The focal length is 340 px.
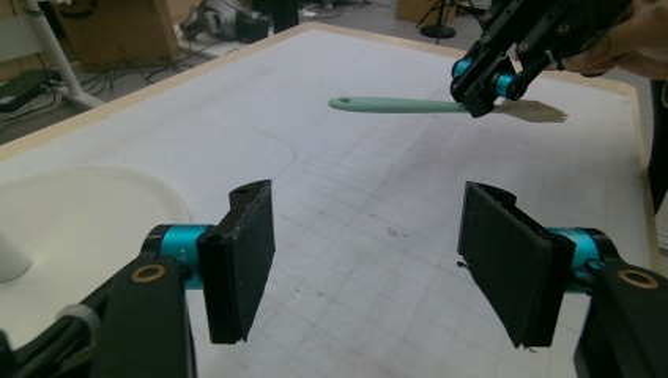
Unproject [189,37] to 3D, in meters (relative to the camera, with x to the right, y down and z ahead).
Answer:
(-0.983, -1.033, 2.314)

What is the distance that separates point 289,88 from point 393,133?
0.517 ft

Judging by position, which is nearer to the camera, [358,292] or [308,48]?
[358,292]

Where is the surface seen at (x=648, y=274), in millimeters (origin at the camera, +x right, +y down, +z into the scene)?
(59, 16, 64)

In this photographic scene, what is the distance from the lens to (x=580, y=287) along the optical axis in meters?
0.07

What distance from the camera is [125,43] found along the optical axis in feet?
6.42

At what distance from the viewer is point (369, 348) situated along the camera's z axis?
0.19 metres

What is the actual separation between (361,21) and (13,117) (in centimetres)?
239.5

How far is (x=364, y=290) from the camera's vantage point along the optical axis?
0.21 metres

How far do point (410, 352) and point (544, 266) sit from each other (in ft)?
0.46

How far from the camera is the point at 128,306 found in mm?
56

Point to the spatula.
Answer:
[394,106]

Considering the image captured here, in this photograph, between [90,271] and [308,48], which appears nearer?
[90,271]

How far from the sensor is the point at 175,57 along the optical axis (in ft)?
6.94

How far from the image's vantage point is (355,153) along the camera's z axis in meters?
0.33

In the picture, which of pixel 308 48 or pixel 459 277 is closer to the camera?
pixel 459 277

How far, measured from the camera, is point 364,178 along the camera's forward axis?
0.30 metres
